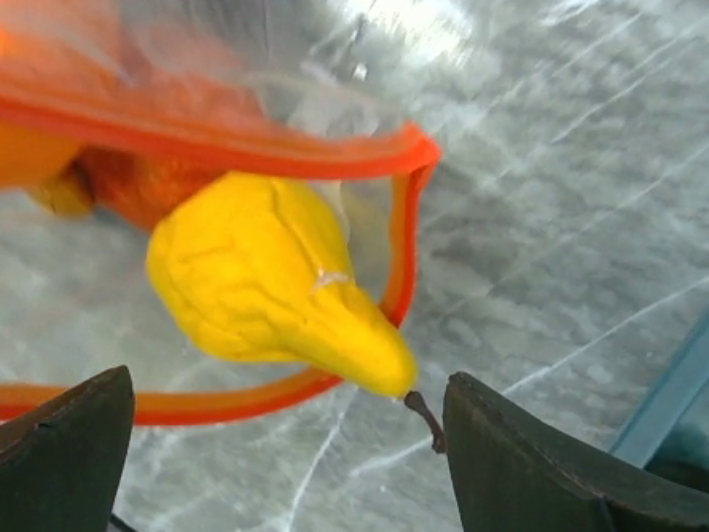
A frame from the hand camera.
> In this picture, how far from the camera is the point at (383, 35) (millimeters)?
248
> nearer the camera? the yellow pear at (262, 287) or the point at (501, 153)
yellow pear at (262, 287)
> What distance separates the point at (638, 211) from the camera (millimeters)?
240
> I want to know how far the point at (622, 163) is from the camera. Answer in millimeters.
238
> Quick one: depth of the point at (19, 333) (millimeters)?
310
> Given the point at (395, 489) and the point at (209, 265), return the one farther from the camera.
point at (395, 489)
